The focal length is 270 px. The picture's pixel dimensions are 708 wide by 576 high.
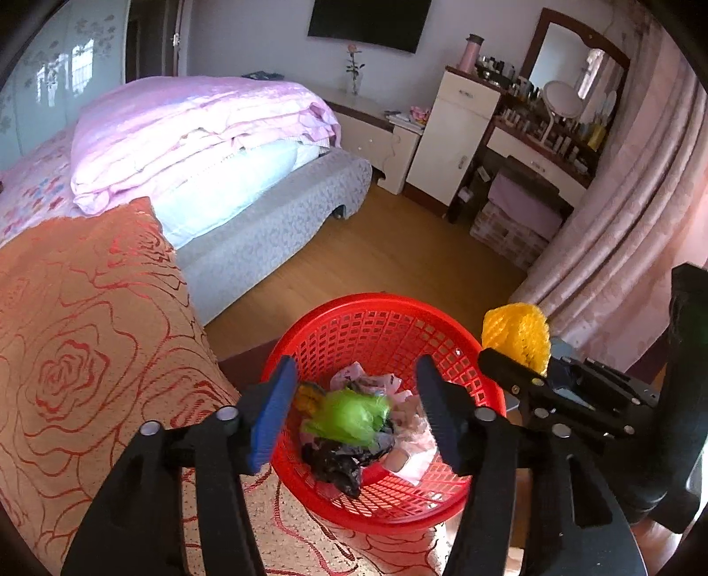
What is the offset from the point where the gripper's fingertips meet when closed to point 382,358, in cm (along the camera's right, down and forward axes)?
(3.2, 3.8, 17.6)

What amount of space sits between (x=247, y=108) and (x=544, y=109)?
1.374 metres

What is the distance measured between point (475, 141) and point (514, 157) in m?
0.203

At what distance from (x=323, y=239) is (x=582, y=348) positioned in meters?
1.038

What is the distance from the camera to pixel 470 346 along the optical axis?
0.788ft

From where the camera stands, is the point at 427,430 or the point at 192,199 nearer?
the point at 427,430

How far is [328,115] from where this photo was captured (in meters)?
0.841

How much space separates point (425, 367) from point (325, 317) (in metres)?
0.134

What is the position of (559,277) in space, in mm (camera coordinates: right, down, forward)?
(564, -49, 593)

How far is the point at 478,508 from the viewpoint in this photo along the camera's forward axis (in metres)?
0.042

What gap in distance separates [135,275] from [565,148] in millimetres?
1635

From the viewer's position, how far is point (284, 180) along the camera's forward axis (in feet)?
2.684

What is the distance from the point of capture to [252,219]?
2.361 feet

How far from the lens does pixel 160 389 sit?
0.117m

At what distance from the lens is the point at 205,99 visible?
1.688 ft

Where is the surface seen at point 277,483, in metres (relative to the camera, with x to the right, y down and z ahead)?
(-0.040, 0.097, 0.112)

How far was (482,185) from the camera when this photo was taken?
128.4cm

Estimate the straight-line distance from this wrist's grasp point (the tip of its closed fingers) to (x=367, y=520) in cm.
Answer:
11.7

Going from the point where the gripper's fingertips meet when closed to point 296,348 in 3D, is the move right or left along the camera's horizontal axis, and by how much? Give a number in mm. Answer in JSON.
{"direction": "left", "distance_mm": 46}

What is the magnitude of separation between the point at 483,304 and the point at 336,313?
3.264 ft

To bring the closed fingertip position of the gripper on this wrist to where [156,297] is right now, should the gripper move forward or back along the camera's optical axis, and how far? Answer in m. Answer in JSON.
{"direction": "forward", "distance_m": 0.025}

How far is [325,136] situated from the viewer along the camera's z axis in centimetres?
89.7

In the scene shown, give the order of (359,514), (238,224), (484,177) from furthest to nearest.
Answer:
(484,177) > (238,224) > (359,514)

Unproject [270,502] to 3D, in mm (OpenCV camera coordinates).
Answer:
(-40, 100, 99)

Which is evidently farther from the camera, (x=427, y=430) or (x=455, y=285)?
(x=455, y=285)

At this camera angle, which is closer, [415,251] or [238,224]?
[238,224]

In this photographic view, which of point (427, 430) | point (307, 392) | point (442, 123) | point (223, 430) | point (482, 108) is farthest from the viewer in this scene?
point (442, 123)
